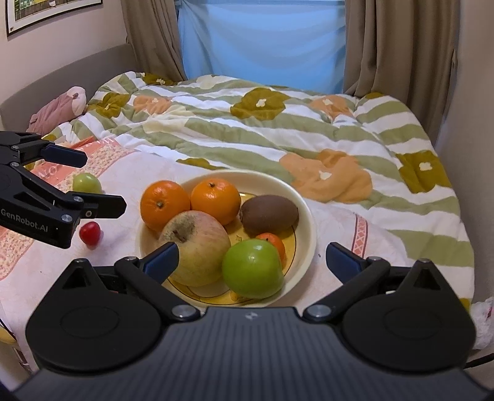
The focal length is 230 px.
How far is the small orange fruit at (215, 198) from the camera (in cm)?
26.7
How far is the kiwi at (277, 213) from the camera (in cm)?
26.2
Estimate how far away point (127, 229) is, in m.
0.286
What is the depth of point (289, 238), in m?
0.259
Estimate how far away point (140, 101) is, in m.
1.048
